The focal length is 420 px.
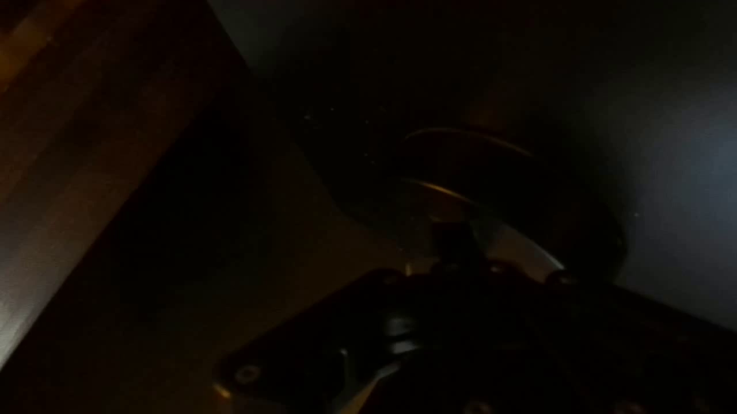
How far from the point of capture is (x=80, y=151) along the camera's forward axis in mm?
321

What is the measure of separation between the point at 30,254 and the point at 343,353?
0.335 m

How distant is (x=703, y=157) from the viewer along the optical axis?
0.119m

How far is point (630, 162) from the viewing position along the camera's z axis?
0.445ft

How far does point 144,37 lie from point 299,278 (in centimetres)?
26.8

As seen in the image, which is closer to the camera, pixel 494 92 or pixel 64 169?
pixel 494 92

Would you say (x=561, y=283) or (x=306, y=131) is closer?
(x=561, y=283)

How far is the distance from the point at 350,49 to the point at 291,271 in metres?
0.328

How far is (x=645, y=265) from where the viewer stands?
178 mm

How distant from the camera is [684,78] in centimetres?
10.4

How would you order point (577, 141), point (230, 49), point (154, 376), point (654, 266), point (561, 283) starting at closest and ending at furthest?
point (561, 283)
point (577, 141)
point (654, 266)
point (230, 49)
point (154, 376)

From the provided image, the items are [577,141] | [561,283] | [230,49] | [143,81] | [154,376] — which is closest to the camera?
[561,283]

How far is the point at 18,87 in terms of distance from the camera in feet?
0.912

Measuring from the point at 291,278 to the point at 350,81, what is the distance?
30.7 cm

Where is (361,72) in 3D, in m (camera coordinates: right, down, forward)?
(-0.004, -0.060, 0.186)

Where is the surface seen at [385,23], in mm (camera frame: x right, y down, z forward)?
(5, -66, 151)

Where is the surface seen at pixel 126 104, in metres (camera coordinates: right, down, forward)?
(-0.193, -0.083, 0.334)

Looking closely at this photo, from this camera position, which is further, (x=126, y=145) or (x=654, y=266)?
(x=126, y=145)

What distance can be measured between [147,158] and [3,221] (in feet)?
0.354

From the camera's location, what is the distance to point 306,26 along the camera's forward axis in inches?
7.17

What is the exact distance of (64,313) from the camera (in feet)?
1.184

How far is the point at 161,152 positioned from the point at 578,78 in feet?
1.150

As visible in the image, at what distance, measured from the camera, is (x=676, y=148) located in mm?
122
